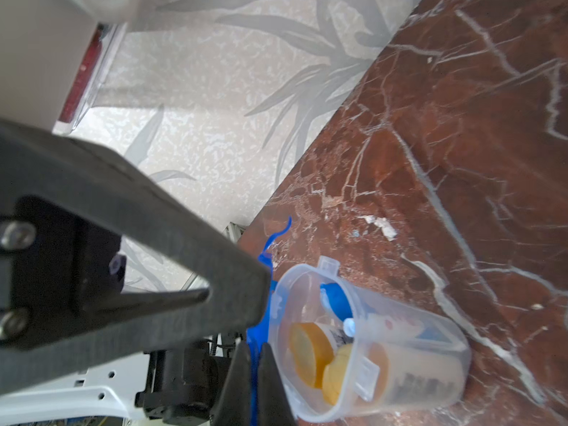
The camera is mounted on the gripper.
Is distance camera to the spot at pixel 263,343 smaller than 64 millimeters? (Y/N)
N

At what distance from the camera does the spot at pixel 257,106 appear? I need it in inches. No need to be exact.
Approximately 18 inches.

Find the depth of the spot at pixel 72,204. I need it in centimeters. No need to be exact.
It's roughly 5 centimeters from the lens.

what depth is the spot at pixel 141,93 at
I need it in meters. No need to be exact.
Roughly 0.38 meters from the viewpoint.

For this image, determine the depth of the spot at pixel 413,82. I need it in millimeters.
It's 348 millimeters away.

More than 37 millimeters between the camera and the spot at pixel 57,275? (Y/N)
Y

